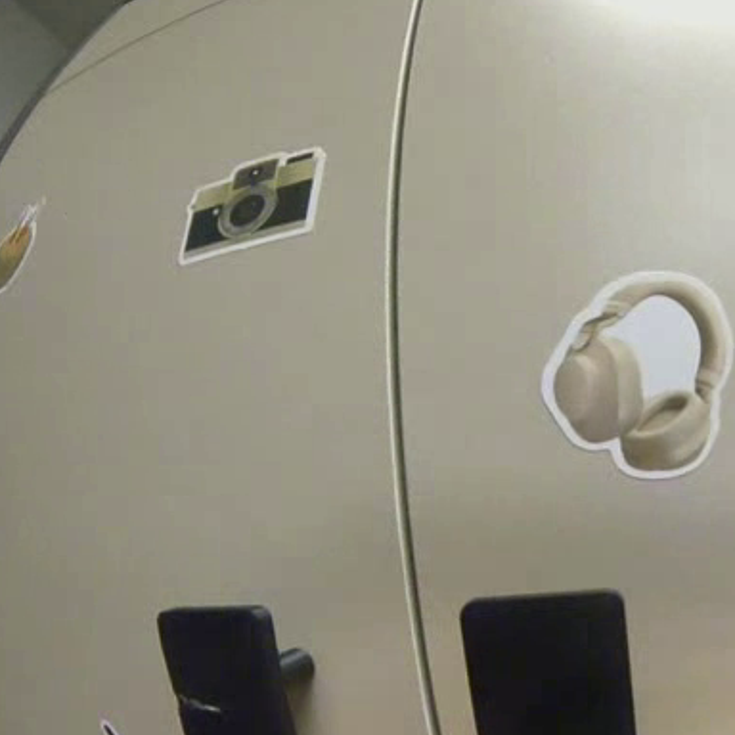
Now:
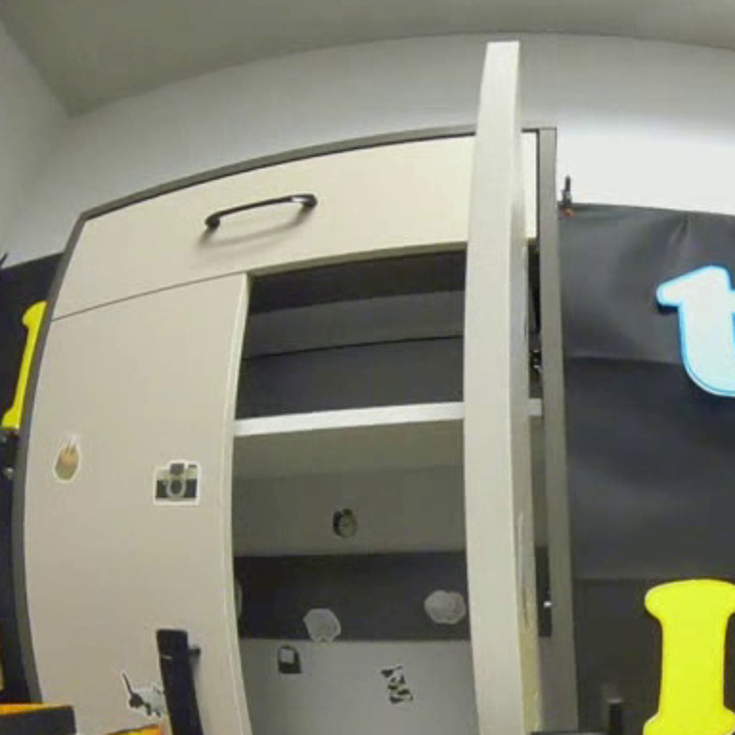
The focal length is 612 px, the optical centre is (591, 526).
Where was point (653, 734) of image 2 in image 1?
out of view
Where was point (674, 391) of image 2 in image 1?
out of view
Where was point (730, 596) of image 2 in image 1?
out of view
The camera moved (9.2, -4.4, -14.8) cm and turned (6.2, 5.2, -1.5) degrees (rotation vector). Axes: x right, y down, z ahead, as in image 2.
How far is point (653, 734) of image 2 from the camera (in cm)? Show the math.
Same point in image 1: out of view, so can't triangulate
Depth ~ 84.5 cm
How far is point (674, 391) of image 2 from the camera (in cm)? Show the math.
Same point in image 1: out of view, so can't triangulate
Depth ~ 87.1 cm
